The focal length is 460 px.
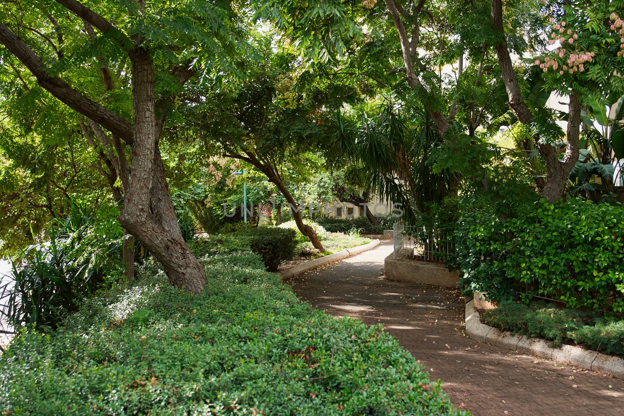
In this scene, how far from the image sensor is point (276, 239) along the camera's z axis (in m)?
12.3

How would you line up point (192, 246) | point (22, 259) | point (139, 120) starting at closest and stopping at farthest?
1. point (139, 120)
2. point (22, 259)
3. point (192, 246)

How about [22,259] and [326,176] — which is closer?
[22,259]

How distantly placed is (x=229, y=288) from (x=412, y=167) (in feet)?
25.0

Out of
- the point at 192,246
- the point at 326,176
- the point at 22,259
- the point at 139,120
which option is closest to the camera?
the point at 139,120

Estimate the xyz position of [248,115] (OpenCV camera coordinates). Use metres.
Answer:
(-1.69, -2.45, 12.19)

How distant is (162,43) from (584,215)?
6.09 meters

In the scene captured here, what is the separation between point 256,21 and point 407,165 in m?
6.67

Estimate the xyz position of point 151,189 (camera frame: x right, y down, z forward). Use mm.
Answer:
(-2240, -262, 6430)

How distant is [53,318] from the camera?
623 cm

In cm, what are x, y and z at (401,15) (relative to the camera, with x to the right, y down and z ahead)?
(189, -406, 966)

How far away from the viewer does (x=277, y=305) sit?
4812 mm

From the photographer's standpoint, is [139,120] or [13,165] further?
[13,165]

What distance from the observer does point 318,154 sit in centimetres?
1484

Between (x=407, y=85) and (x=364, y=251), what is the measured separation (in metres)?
11.0

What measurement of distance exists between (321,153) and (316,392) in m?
10.8

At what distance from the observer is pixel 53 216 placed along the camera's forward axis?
12.4m

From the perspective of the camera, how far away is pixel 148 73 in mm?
5859

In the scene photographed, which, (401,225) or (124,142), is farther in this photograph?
(401,225)

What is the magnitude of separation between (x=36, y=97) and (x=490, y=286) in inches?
299

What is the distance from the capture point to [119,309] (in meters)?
5.06

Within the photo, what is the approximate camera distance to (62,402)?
8.54 ft

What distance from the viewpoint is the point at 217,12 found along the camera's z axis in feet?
19.7
